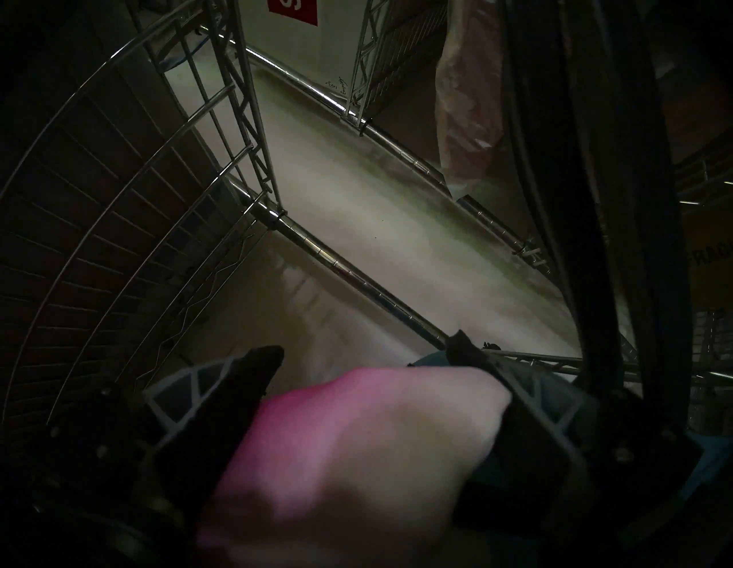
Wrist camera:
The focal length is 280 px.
> What distance separates the spot at 230,379 from the camera? (in inches) Number only.
3.1
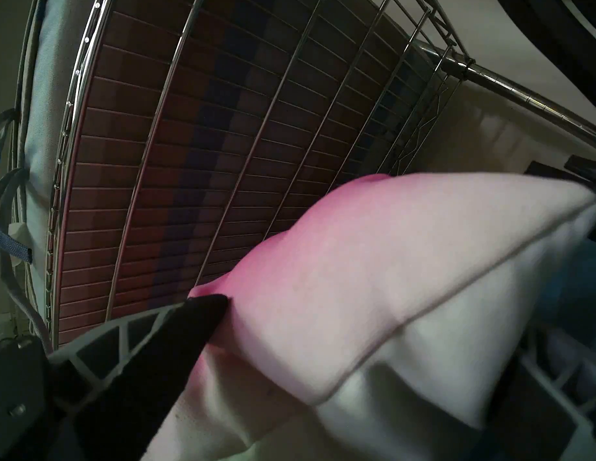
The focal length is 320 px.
> What distance separates the spot at 75,153 from the camera? (in inches) Number only.
7.2
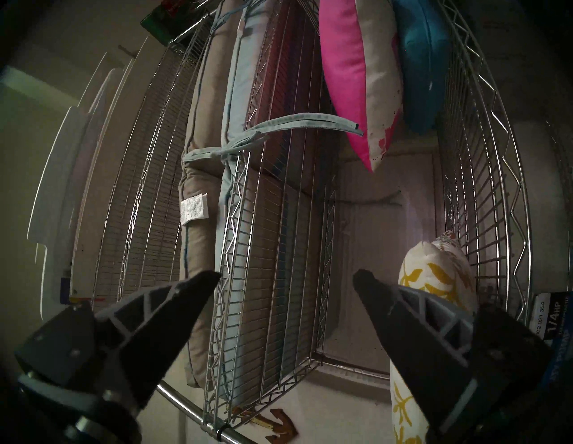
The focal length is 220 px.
> What distance separates the spot at 359,267 from the camera? (in inches) Number only.
31.8
